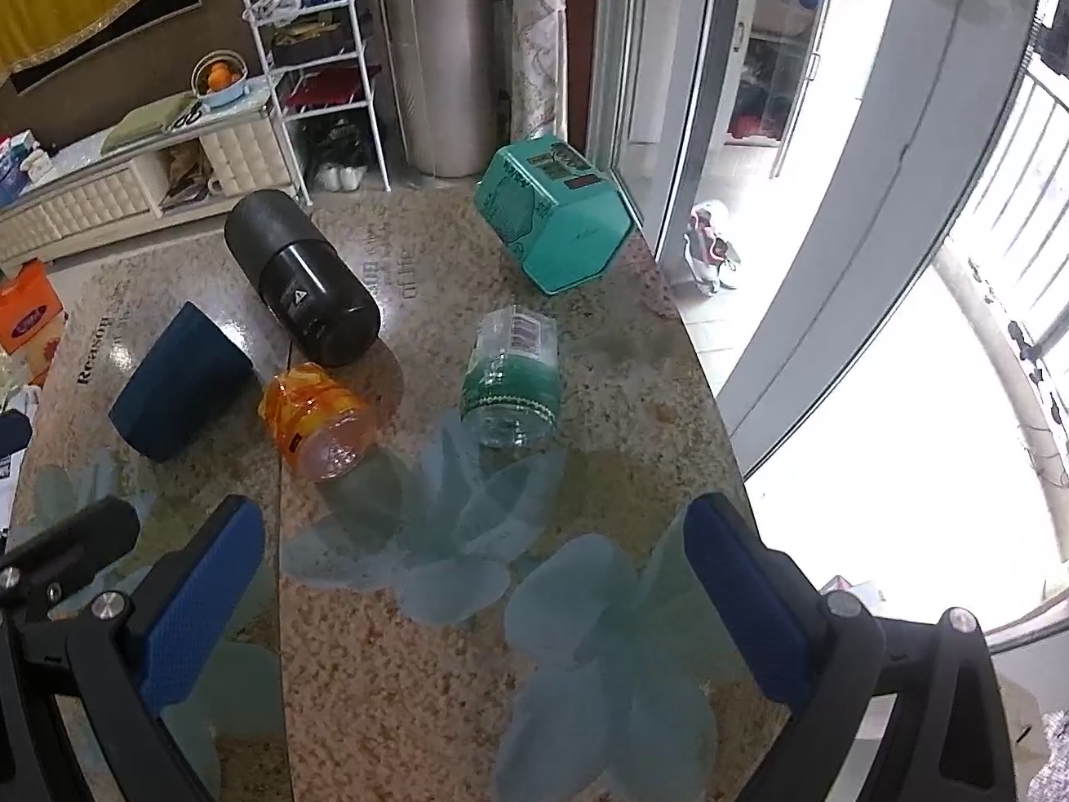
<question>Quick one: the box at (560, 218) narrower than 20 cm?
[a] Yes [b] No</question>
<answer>[a]</answer>
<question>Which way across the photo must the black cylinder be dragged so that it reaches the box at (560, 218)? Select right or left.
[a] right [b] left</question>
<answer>[a]</answer>
